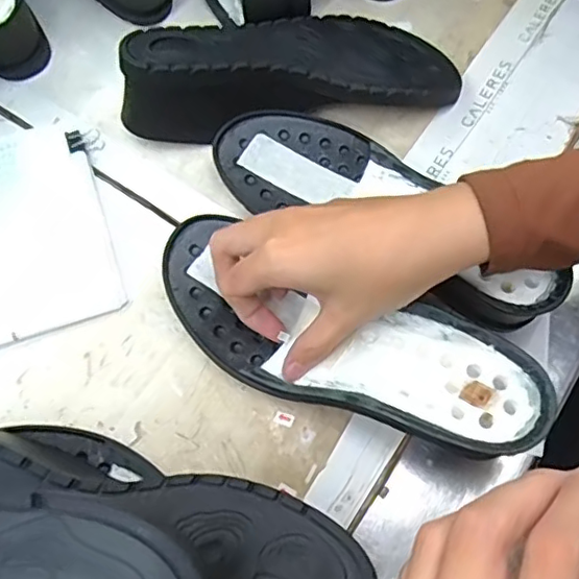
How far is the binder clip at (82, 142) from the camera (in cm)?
45.6
